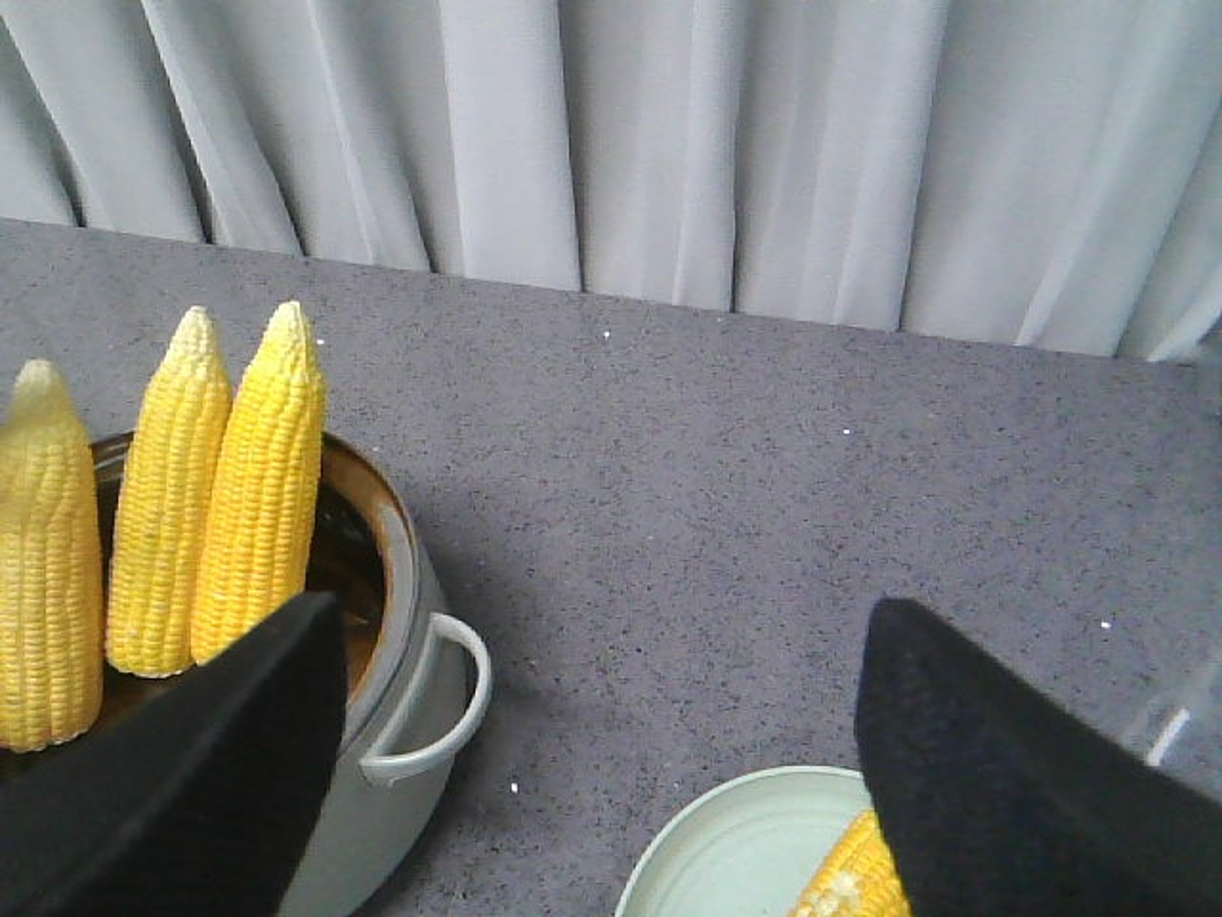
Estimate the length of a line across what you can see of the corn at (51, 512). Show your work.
Actual span ≈ 15.9 cm
Edges: (51, 363), (51, 744)
Span in pixels = 744 − 363 = 381 px
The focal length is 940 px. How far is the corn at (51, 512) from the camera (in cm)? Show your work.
Depth = focal length × actual span / span in pixels = 940 × 15.9 / 381 = 39.2 cm
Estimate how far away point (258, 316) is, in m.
0.747
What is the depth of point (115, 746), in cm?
7.9
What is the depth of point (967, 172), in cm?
62.7
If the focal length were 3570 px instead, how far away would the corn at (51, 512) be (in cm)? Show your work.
Depth = focal length × actual span / span in pixels = 3570 × 15.9 / 381 = 149.0 cm
